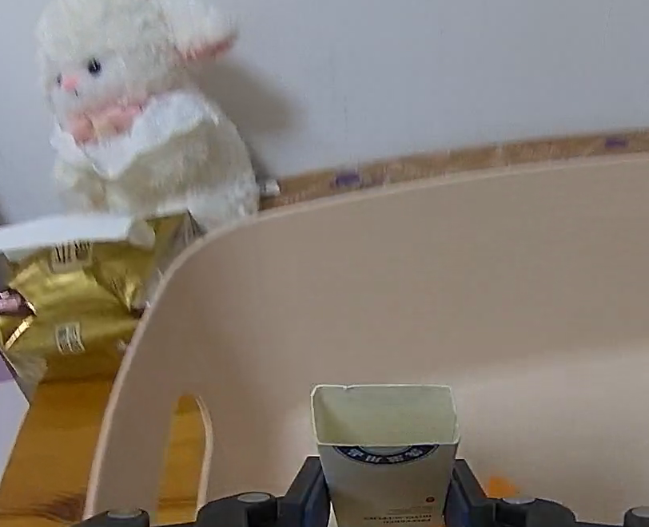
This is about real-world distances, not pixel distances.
The segment joining the spot at pixel (396, 53) and the spot at pixel (147, 216) has a length of 24.1 cm.
The segment joining the spot at pixel (31, 313) and the spot at pixel (14, 76) has a length of 25.2 cm.
The segment joining the spot at pixel (2, 453) and the spot at pixel (110, 526) has a length of 59.9 cm.
The spot at pixel (463, 15) is at a depth of 45.7 cm.
The image puts the spot at pixel (2, 453) at a depth of 56.8 cm.
In terms of distance to the camera, between the spot at pixel (396, 53) and the spot at pixel (147, 216) the larger belongs to the spot at pixel (396, 53).
